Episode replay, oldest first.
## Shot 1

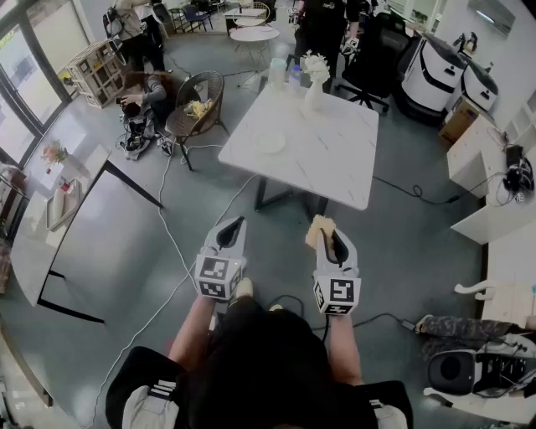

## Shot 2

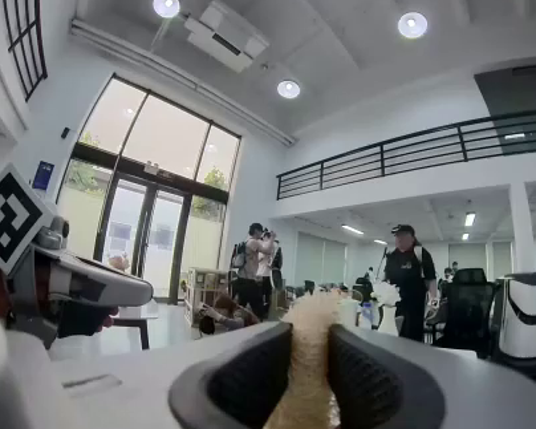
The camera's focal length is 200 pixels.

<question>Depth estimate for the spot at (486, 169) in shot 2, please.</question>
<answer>183 centimetres</answer>
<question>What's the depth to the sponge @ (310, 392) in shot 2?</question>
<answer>9 centimetres</answer>
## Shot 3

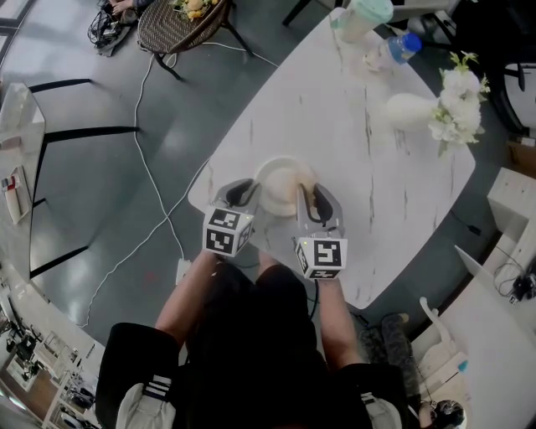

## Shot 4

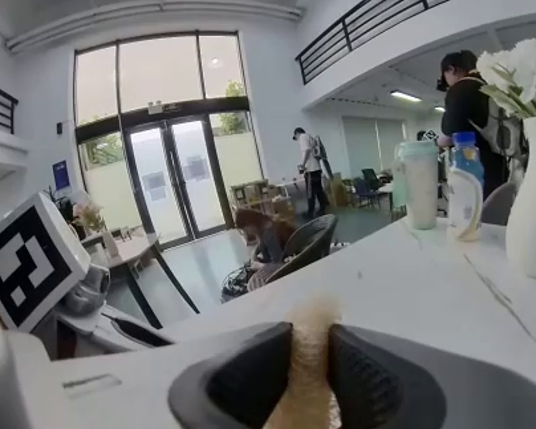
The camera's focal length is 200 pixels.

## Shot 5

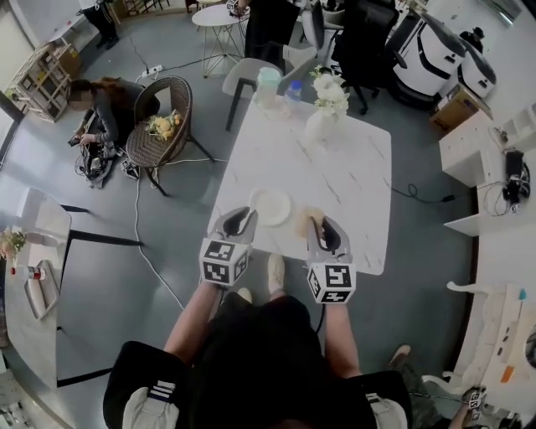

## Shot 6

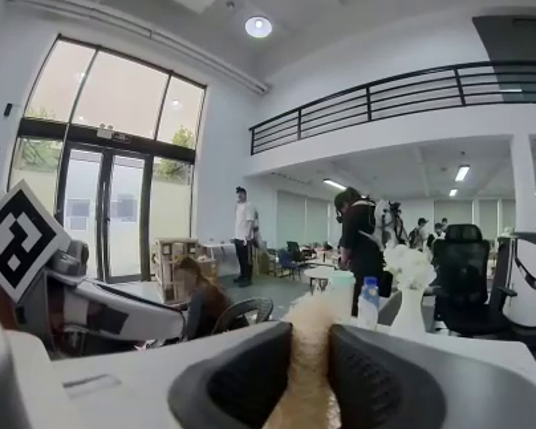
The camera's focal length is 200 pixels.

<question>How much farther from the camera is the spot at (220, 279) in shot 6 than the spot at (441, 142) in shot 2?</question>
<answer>126 centimetres</answer>
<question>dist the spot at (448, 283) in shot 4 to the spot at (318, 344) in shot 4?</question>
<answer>22 centimetres</answer>
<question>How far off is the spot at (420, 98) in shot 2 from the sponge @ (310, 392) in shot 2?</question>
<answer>478 centimetres</answer>
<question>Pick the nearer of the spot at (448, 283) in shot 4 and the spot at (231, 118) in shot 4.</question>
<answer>the spot at (448, 283) in shot 4</answer>
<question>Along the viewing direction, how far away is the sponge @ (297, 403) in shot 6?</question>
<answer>9 centimetres</answer>
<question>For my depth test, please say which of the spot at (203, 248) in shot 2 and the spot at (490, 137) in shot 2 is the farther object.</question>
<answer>the spot at (203, 248) in shot 2</answer>
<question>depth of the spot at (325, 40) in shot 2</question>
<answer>329 centimetres</answer>
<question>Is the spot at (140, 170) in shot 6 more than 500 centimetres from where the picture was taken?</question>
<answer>no</answer>
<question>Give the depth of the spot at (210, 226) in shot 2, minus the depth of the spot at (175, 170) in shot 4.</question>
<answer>89 centimetres</answer>
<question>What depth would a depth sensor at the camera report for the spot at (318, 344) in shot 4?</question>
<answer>9 centimetres</answer>
